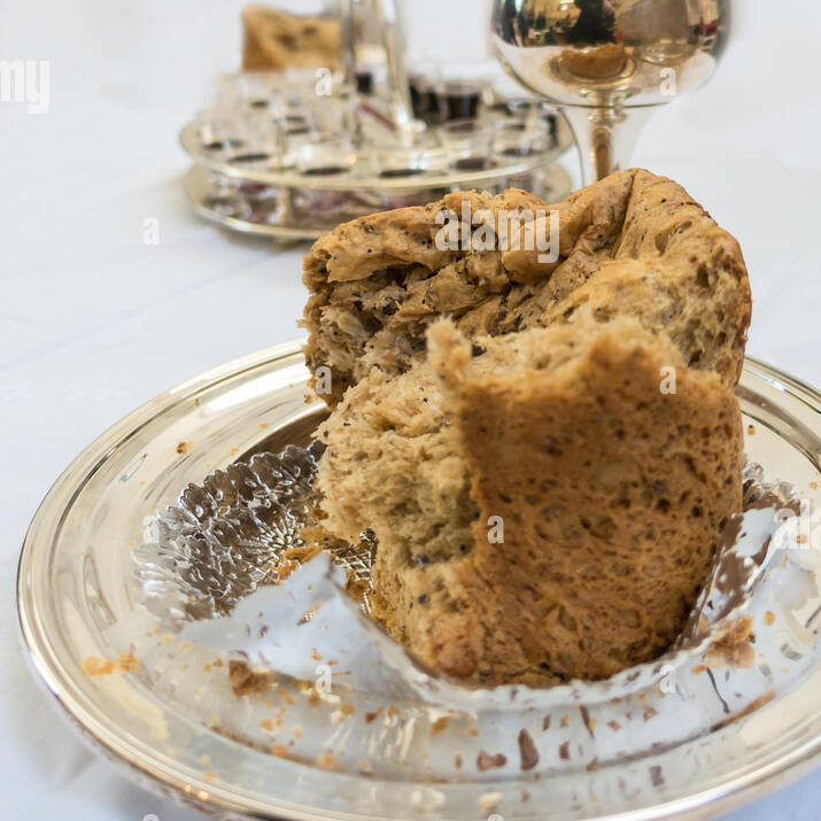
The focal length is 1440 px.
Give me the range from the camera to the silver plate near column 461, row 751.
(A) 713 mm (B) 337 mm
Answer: B
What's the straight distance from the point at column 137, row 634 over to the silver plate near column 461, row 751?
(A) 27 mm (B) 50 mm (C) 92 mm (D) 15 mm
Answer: C
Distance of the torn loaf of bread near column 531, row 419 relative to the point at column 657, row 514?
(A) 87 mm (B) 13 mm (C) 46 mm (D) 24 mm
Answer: C
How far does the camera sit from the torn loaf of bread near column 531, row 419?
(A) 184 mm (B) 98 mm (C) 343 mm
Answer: C
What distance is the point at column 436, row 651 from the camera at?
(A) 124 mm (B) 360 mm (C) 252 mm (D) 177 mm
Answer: B
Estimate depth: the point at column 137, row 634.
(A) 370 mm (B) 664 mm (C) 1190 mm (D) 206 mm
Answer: A
